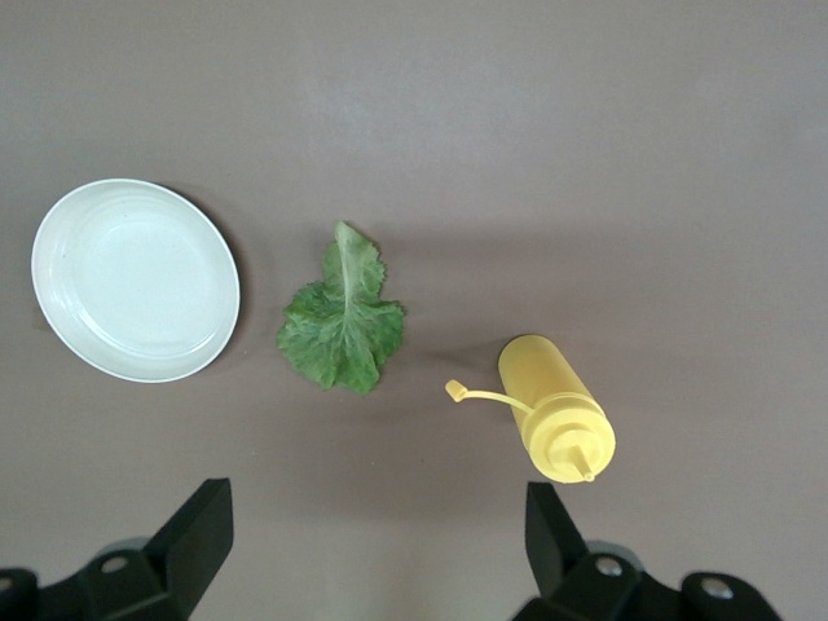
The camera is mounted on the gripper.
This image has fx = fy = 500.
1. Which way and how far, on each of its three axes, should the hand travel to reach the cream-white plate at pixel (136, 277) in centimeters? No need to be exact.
Left by 26 centimeters, up by 6 centimeters, forward by 34 centimeters.
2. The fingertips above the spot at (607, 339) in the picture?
No.
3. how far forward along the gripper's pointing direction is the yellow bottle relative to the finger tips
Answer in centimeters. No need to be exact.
18 centimeters.
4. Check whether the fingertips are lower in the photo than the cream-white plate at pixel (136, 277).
Yes.
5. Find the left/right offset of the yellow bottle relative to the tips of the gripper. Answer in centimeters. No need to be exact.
Right by 12 centimeters.
